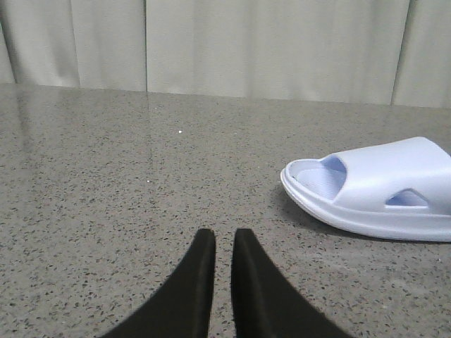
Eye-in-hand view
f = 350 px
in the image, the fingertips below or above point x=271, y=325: above
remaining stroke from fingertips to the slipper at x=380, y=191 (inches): 5
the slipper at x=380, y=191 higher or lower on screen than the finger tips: higher
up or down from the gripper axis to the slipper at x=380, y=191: down
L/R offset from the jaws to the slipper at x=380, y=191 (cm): 12 right
